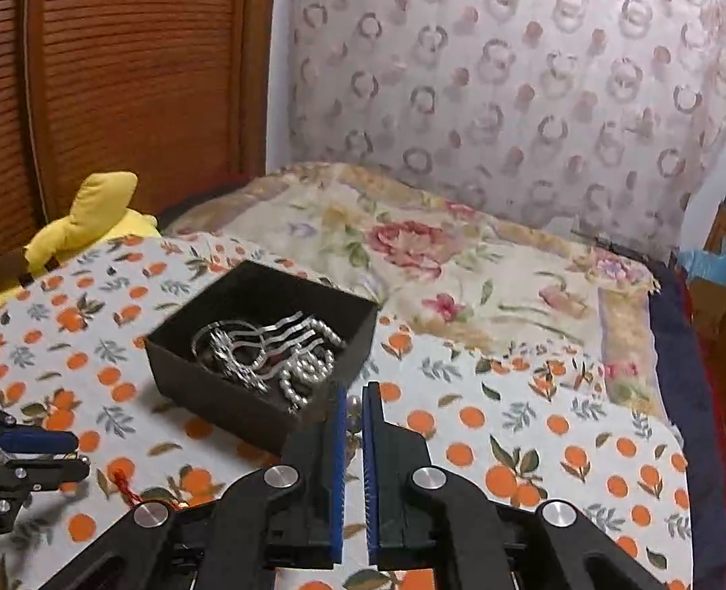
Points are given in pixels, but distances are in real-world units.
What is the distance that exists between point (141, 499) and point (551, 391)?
333 millimetres

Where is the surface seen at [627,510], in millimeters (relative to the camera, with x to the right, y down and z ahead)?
(198, 161, 233)

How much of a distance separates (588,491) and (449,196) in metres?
1.970

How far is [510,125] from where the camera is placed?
70.43 inches

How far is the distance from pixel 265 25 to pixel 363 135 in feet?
2.642

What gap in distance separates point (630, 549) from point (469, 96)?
6.467ft

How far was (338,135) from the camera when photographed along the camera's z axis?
2153 mm

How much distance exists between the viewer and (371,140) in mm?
2095

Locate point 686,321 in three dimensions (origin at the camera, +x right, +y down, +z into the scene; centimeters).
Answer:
(93.1, 7.8, 92.9)

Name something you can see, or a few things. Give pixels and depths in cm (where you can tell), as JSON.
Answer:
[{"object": "wooden slatted wardrobe", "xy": [17, 39]}, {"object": "bead", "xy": [354, 421]}, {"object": "floral bedspread", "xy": [458, 269], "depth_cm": 105.7}]

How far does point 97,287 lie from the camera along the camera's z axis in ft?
1.268

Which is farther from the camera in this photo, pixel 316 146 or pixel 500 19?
pixel 316 146

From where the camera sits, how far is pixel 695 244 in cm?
161.6

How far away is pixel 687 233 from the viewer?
1621 mm

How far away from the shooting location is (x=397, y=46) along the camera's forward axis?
1.788 meters

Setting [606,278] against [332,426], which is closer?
[332,426]

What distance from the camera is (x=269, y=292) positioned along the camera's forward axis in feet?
1.158
